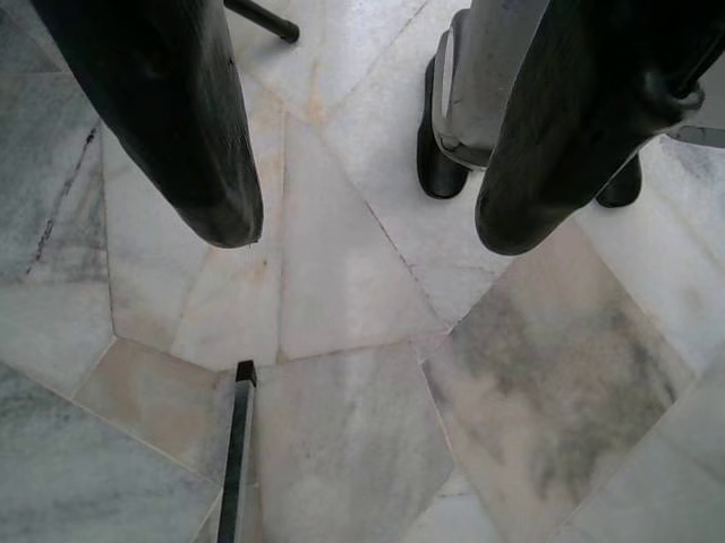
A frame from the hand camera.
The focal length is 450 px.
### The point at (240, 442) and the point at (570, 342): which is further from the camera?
The point at (570, 342).

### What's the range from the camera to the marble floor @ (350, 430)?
About 63.2 cm.

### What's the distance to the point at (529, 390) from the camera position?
About 62.7 cm.

